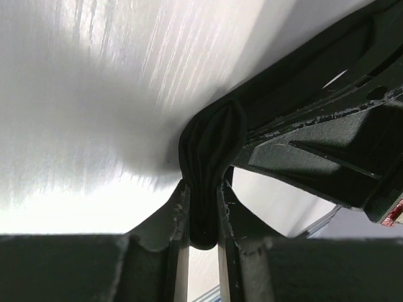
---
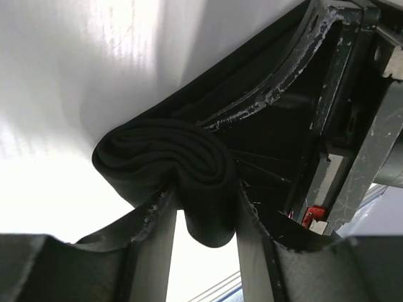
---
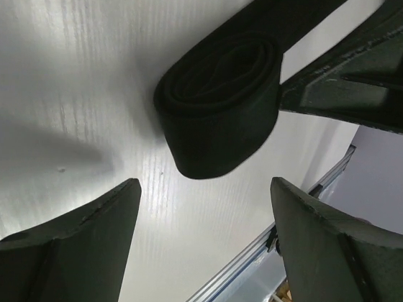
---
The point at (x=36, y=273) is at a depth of 0.06 meters.
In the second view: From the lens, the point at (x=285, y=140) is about 0.14 meters away.
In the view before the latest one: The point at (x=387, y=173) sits 0.12 meters from the camera.
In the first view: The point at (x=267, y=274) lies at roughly 0.04 meters from the camera.
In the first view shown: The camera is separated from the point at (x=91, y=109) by 0.10 meters.
